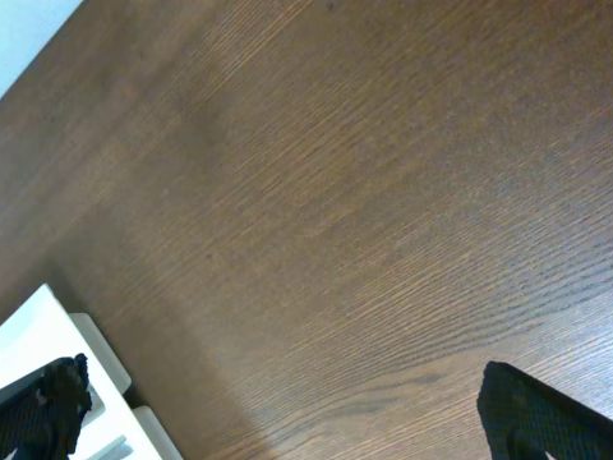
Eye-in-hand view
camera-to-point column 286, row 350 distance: 329mm
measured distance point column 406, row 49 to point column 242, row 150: 139mm
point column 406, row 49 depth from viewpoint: 288mm
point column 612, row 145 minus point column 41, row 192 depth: -116mm
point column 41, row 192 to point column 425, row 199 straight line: 348mm
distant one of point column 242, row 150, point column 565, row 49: point column 242, row 150
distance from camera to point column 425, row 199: 293mm
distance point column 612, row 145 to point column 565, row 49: 66mm
